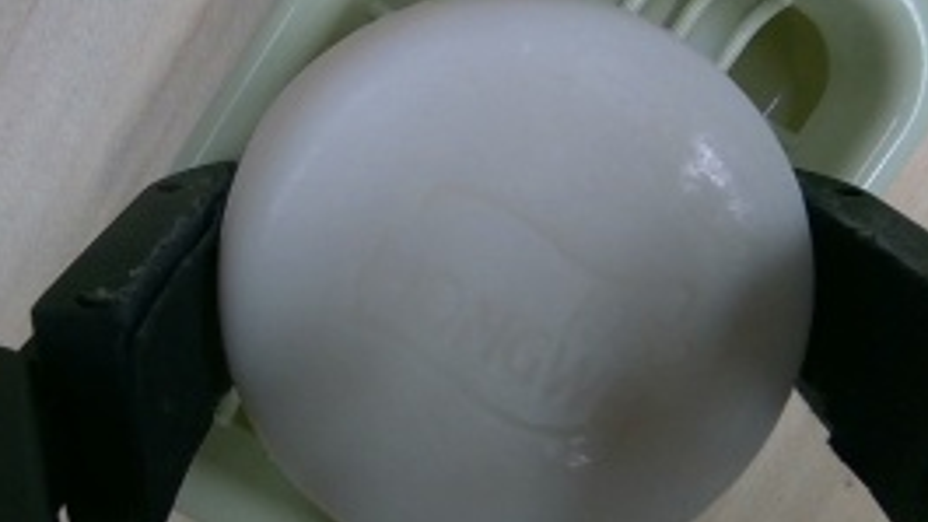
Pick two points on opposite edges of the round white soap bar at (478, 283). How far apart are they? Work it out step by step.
Real size ≈ 6.1 cm
Opposite edges: (222, 283), (810, 283)
Size in the image = 810 - 222 = 588 px
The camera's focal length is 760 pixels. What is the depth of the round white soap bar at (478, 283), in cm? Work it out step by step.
Depth = focal length × real size / size in the image = 760 × 6.1 / 588 = 7.9 cm
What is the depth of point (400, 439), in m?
0.077
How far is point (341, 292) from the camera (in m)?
0.076
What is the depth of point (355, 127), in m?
0.074
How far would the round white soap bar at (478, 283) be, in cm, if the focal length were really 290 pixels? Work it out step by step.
Depth = focal length × real size / size in the image = 290 × 6.1 / 588 = 3.0 cm
